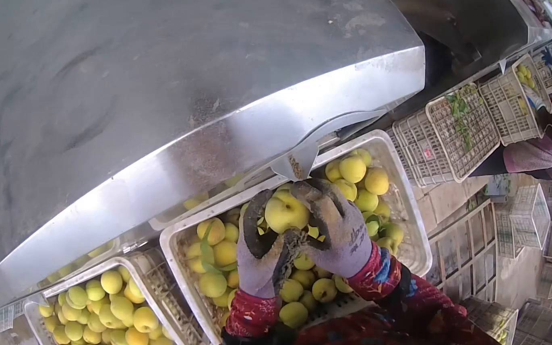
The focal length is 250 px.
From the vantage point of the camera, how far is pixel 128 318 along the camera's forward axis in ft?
1.46

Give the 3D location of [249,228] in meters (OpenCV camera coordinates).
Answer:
(-0.034, 0.072, 0.311)

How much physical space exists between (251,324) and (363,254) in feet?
0.56

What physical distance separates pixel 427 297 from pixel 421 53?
1.052 ft

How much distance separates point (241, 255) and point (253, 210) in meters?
0.06

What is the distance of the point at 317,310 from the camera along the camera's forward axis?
20.91 inches

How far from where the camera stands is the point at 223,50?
16.5cm

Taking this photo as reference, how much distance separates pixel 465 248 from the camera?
154.6 centimetres

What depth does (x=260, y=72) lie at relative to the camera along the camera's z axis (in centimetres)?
16.5

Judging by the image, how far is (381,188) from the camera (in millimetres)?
538

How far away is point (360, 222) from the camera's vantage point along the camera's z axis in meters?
0.28

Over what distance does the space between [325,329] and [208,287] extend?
251 millimetres

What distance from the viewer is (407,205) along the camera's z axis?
518mm

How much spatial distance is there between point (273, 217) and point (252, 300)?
0.11 meters

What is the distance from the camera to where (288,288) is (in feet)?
1.72

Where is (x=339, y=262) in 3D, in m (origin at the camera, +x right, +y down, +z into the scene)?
(0.078, 0.108, 0.282)

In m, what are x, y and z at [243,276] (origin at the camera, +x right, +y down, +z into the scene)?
(-0.040, 0.131, 0.293)
